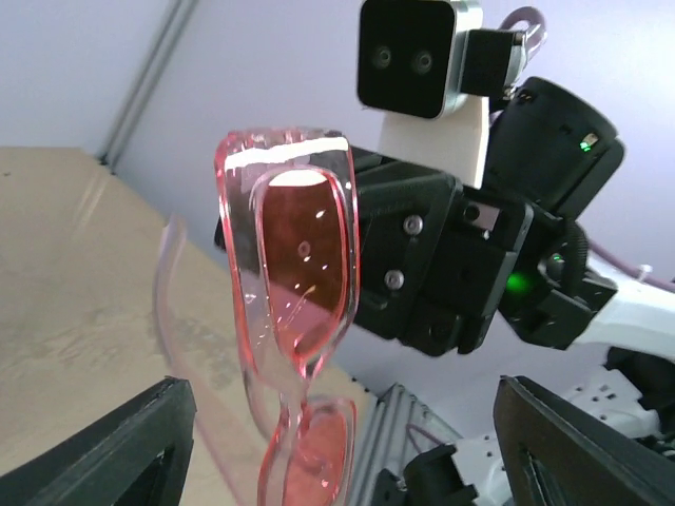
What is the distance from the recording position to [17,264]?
48.4 centimetres

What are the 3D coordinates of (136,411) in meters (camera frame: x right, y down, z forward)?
(-0.037, 0.029, 0.075)

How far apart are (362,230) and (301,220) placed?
0.05 metres

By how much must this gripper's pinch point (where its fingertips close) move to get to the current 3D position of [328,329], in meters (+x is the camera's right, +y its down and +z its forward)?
(-0.004, -0.012, 0.025)

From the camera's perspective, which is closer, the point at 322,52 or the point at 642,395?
the point at 642,395

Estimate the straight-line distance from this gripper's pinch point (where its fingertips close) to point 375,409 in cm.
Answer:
67.2

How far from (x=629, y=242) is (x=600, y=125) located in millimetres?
519

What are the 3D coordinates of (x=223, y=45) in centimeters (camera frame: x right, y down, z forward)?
(-20.7, -37.3, 73.0)

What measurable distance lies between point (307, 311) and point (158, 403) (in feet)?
0.15

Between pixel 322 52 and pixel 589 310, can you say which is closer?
pixel 589 310

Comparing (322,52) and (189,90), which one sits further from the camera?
(189,90)

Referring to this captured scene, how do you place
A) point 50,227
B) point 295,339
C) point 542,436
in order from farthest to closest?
1. point 50,227
2. point 295,339
3. point 542,436

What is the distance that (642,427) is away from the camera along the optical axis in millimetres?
383

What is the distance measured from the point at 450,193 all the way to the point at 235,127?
68.7 cm

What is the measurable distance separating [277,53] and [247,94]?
3.53 inches

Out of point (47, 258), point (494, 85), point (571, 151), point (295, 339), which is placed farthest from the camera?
point (47, 258)

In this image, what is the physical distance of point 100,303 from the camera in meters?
0.52

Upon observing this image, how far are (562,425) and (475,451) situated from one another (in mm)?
429

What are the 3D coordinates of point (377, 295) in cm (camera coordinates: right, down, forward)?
(1.4, 1.5, 15.3)

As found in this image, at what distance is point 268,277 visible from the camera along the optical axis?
0.10 m

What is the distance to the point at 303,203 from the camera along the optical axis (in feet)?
0.35

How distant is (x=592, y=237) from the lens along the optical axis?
0.63 metres

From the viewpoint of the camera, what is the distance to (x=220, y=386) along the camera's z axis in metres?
0.53

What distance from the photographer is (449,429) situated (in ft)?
2.60

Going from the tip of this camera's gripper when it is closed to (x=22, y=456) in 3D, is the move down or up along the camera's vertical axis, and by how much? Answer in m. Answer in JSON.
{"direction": "down", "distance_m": 0.136}

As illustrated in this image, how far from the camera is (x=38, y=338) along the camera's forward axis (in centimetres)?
42.9

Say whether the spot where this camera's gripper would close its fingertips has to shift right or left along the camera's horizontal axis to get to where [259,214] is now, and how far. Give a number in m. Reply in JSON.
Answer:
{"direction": "left", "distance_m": 0.020}
